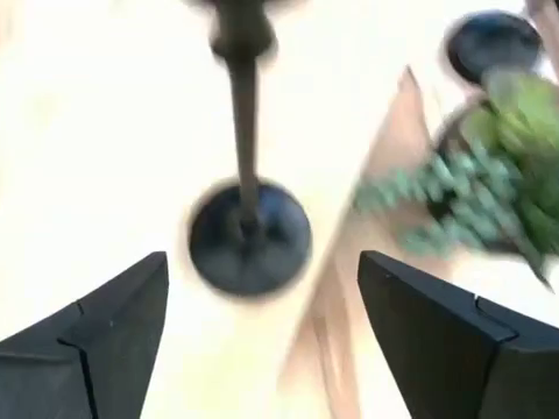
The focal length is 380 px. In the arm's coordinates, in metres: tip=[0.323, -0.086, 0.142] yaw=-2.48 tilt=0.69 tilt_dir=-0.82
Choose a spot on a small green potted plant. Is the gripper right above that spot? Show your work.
Small green potted plant: pixel (511, 186)
Where the gripper would land: (270, 304)
Offset right in the image ≈ 0.125 m
Offset up in the image ≈ 0.055 m
Image right, in the arm's axes = (cos(yaw), sin(yaw)) = (cos(-2.48), sin(-2.48)) = (-0.789, -0.614)
Image up, in the arm's axes = (-sin(yaw), cos(yaw)) = (0.614, -0.789)
Move = offset right · image right + offset up · image up = 0.125 · (-0.789, -0.614) + 0.055 · (0.614, -0.789) = (-0.065, -0.120) m
New position = tip + move = (0.323, -0.086) + (-0.065, -0.120) = (0.258, -0.206) m
Distance to move = √((-0.065)² + (-0.120)²) = 0.136 m
Lined up (within 0.02 m)? 0.136 ≥ 0.02, so no
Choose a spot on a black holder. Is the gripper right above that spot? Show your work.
Black holder: pixel (250, 232)
Where the gripper would land: (270, 304)
Offset right in the image ≈ -0.009 m
Offset up in the image ≈ 0.035 m
Image right, in the arm's axes = (cos(yaw), sin(yaw)) = (cos(-2.48), sin(-2.48)) = (-0.789, -0.614)
Image up, in the arm's axes = (-sin(yaw), cos(yaw)) = (0.614, -0.789)
Move = offset right · image right + offset up · image up = -0.009 · (-0.789, -0.614) + 0.035 · (0.614, -0.789) = (0.029, -0.022) m
New position = tip + move = (0.323, -0.086) + (0.029, -0.022) = (0.352, -0.108) m
Distance to move = √(0.029² + (-0.022)²) = 0.036 m
Lined up (within 0.02 m)? 0.036 ≥ 0.02, so no
